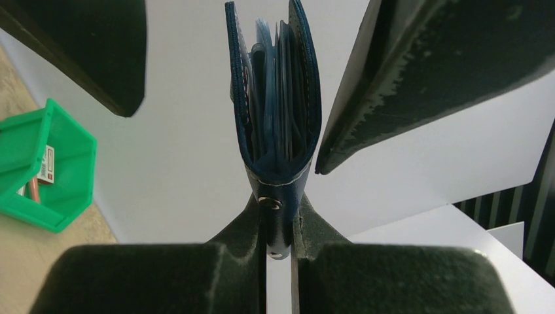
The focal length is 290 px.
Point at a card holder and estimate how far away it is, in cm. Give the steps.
Pixel: (278, 118)
Endpoints: (237, 131), (320, 125)
Apparent size = sqrt((320 - 237)^2 + (131 - 125)^2) = 83 px
True size ≈ 2.4 cm
Distance = focal length * true size / apparent size = 290 * 2.4 / 83 = 8.4 cm
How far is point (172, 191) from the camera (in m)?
0.683
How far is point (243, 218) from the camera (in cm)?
9.8
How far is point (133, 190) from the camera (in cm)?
66.3
